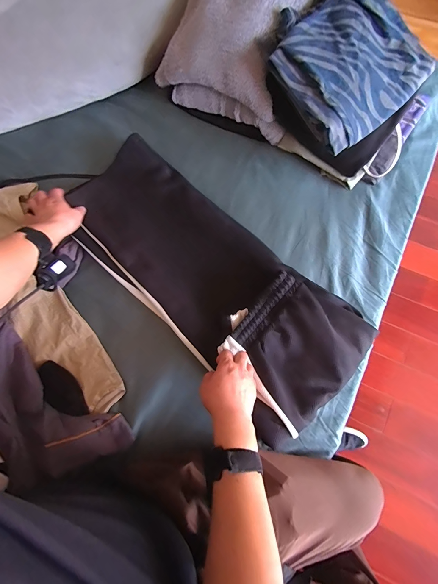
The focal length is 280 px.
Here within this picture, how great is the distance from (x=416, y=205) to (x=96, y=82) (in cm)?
79.9

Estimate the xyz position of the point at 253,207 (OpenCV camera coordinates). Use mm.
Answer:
(75, -185, 610)

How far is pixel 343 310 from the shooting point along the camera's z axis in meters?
0.516

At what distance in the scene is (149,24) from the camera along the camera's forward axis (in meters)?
0.613

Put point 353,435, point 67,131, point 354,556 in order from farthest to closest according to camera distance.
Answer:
1. point 353,435
2. point 67,131
3. point 354,556

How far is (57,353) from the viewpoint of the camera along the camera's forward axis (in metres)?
0.536

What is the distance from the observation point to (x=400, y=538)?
0.830 meters

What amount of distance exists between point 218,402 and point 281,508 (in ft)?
0.542

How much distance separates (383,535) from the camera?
835 millimetres

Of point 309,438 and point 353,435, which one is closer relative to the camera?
point 309,438

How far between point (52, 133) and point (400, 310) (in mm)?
1237

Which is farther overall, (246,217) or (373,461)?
(373,461)

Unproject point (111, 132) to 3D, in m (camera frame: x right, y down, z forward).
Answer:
(-0.268, -0.397, 0.690)

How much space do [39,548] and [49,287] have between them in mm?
360

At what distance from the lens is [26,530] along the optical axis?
0.678 feet

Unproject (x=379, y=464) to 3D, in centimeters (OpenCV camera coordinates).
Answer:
(50.5, 54.2, 87.3)

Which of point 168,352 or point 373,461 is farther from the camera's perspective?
point 373,461

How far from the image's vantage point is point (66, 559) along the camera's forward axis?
0.713 feet

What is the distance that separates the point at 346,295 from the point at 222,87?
506 mm

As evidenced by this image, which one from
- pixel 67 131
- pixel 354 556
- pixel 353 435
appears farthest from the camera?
pixel 353 435

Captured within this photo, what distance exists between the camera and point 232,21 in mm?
528

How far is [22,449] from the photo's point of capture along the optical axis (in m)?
0.447

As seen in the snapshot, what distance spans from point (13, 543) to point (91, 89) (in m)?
0.832
